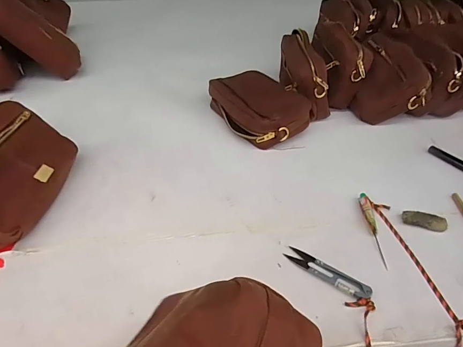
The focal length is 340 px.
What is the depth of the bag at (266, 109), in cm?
61.4
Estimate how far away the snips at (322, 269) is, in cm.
38.2
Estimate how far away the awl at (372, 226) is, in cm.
43.1
